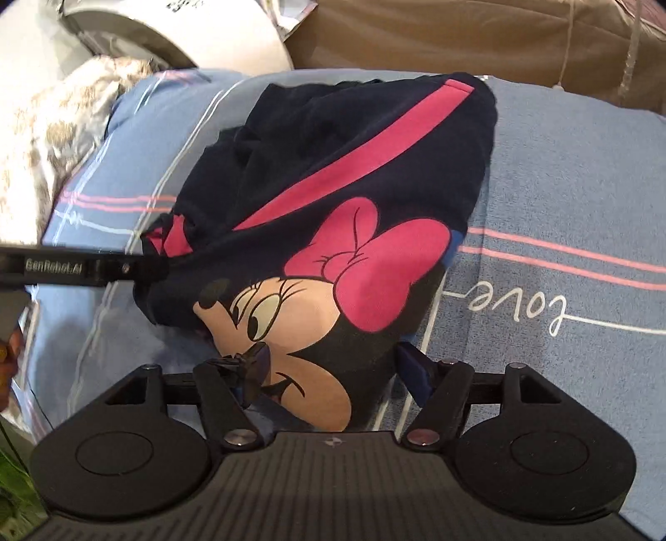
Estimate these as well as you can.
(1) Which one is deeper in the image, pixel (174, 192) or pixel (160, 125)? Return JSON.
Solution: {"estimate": "pixel (160, 125)"}
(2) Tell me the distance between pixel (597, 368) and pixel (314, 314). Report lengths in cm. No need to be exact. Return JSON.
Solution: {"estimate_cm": 17}
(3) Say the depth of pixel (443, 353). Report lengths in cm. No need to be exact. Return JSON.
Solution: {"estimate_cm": 17}
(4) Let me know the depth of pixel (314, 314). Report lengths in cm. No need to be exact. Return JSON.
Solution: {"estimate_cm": 16}
